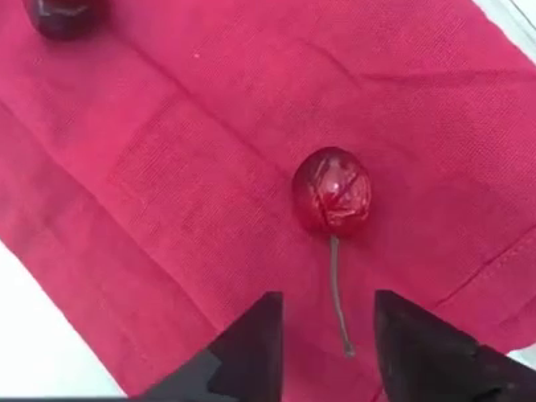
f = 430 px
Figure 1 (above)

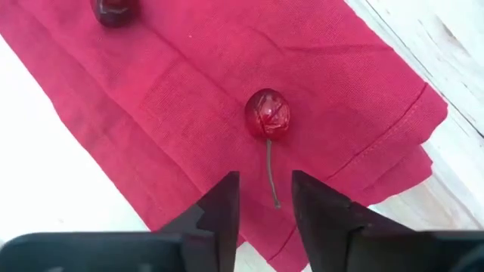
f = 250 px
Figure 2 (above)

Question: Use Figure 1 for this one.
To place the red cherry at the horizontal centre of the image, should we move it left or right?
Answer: Right.

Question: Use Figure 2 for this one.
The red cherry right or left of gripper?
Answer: Left.

